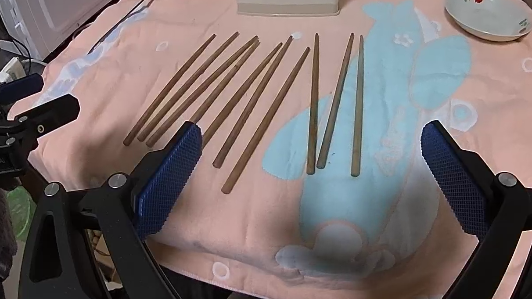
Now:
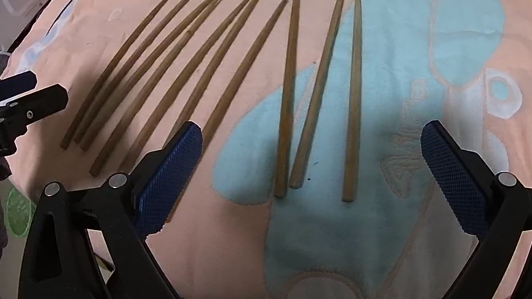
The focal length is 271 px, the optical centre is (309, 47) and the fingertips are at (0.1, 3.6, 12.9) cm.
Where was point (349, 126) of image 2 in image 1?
[355, 132]
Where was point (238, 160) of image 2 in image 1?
[280, 152]
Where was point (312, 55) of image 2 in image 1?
[329, 88]
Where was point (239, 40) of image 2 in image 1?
[276, 75]
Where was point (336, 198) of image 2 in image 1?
[347, 174]
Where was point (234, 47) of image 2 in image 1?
[273, 80]
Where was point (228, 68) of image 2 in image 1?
[269, 94]
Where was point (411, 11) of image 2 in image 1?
[399, 60]
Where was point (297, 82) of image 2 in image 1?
[319, 105]
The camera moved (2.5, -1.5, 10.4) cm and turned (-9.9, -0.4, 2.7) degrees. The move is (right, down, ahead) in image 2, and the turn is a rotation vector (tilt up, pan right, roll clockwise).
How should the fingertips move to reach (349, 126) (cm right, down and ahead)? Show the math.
In image 1: (355, 132)
Lens distortion: small
Without the rotation = (355, 132) rotated by (9.9, 0.4, -2.7) degrees = (358, 81)
Parallax in y = 81 − 126 = -45 px
Pixels from centre = 81 − 47 = 34 px
Depth = (focal length × move down − pixels from centre × move ahead) / parallax = (271 × (-1.5) − 34 × 10.4) / (-45) = (-406.5 − 353.6) / (-45) = -760.1 / (-45) = 16.9 cm
Right of the camera ≈ 2.6 cm
Down from the camera ≈ 5.1 cm
Offset = (right, down, depth) − fingertips = (2.6, 5.1, 16.9) − (0.1, 3.6, 12.9) = (2.5, 1.5, 4.0) cm
Between the fingers? no
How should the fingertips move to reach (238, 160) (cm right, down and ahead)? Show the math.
In image 1: (280, 152)
Lens distortion: large, but it mostly cancels out here
Without the rotation = (280, 152) rotated by (9.9, 0.4, -2.7) degrees = (287, 102)
Parallax in y = 102 − 160 = -58 px
Pixels from centre = 102 − 47 = 55 px
Depth = (focal length × move down − pixels from centre × move ahead) / parallax = (271 × (-1.5) − 55 × 10.4) / (-58) = (-406.5 − 572) / (-58) = -978.5 / (-58) = 16.9 cm
Right of the camera ≈ -4.8 cm
Down from the camera ≈ 7.7 cm
Offset = (right, down, depth) − fingertips = (-4.8, 7.7, 16.9) − (0.1, 3.6, 12.9) = (-4.9, 4.1, 4.0) cm
Between the fingers? no
